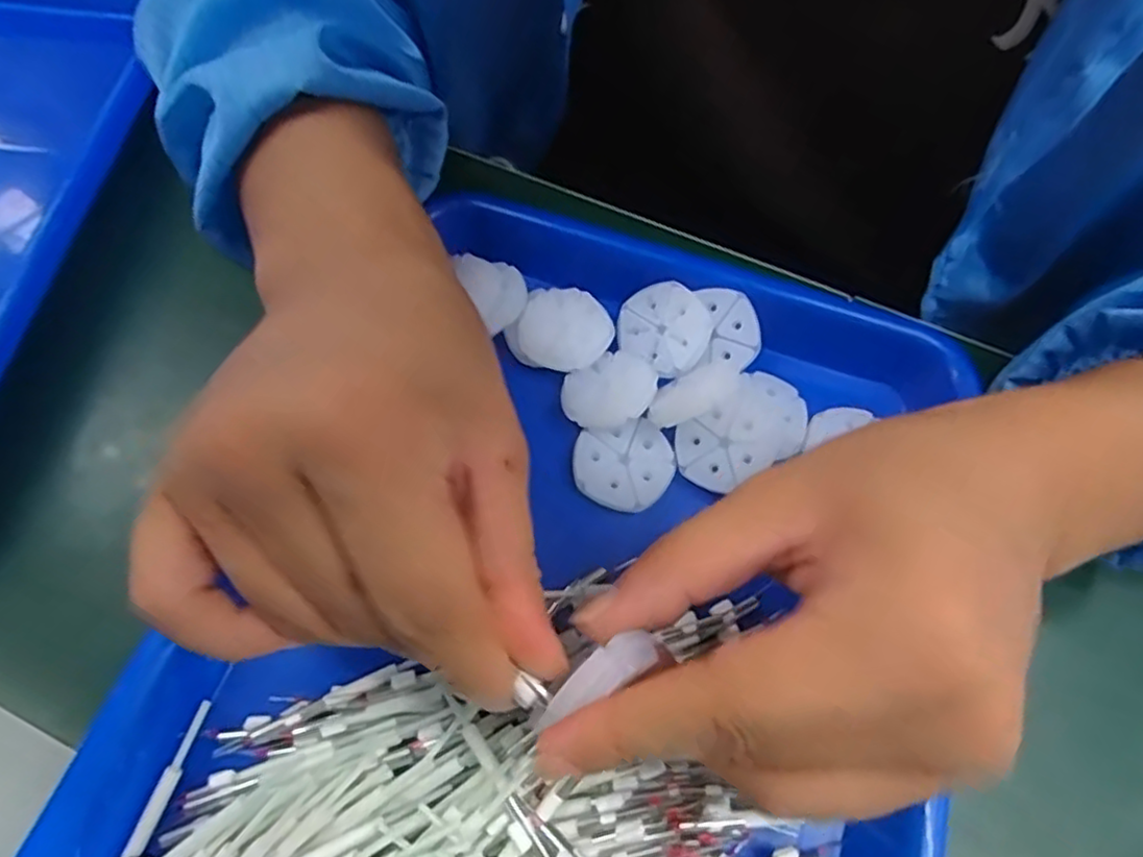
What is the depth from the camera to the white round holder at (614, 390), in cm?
27.3
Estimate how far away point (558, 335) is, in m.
0.281
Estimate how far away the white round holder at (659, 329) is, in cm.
28.5
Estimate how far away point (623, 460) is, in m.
0.264
